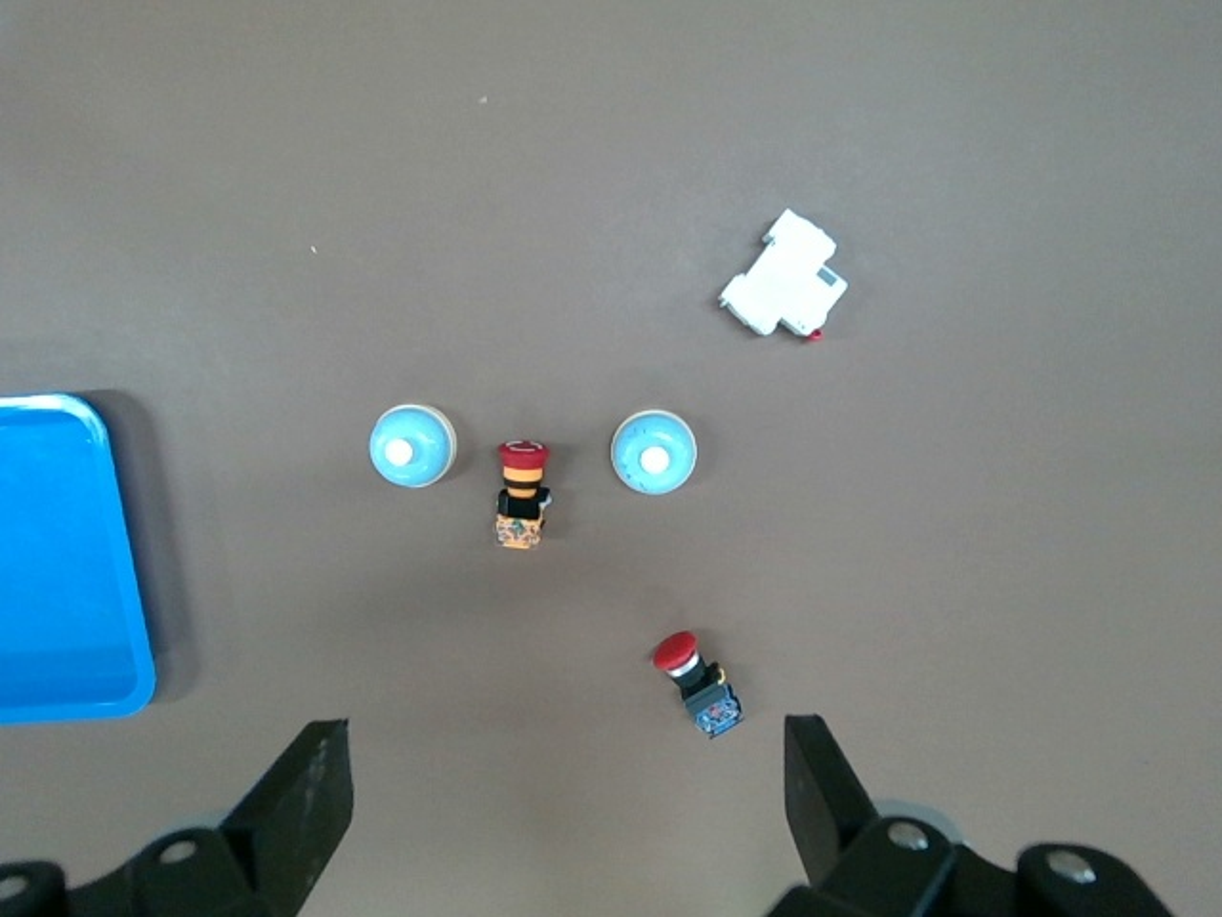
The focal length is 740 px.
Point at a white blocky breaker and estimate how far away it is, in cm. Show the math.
Location: (791, 287)
Edges: (756, 332), (827, 237)
Apparent span = √((827 - 756)² + (332 - 237)²) = 119 px
True span ≈ 7.9 cm
Depth = focal length · true span / apparent span = 740 · 7.9 / 119 = 49.1 cm
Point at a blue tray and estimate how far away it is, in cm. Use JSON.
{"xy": [73, 635], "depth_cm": 61.3}
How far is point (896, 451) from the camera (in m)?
0.556
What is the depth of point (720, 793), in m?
0.611
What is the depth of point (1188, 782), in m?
0.589
